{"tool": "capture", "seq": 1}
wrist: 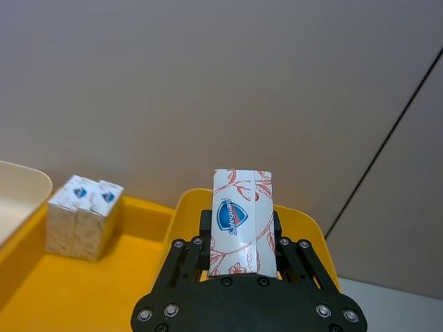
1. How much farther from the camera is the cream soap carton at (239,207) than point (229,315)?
4.0 centimeters
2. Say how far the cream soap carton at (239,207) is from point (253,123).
20.6 centimeters
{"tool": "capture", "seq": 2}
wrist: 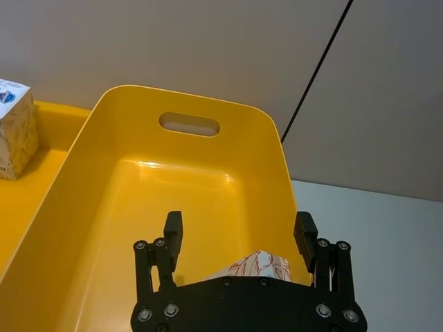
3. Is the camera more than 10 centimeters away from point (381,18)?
Yes
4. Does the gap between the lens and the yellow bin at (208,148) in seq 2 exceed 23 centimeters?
Yes
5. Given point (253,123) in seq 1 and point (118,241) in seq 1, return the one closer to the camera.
Point (253,123) in seq 1
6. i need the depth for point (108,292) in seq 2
27.0 centimeters
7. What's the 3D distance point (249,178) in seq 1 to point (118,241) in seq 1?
33.6 centimeters
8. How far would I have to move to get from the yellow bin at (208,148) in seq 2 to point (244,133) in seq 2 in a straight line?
5.6 centimeters
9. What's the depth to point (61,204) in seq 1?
32.5 centimeters
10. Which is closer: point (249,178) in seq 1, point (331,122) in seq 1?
Point (249,178) in seq 1
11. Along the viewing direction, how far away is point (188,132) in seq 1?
35.0 centimeters
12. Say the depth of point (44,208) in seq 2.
19.8 centimeters
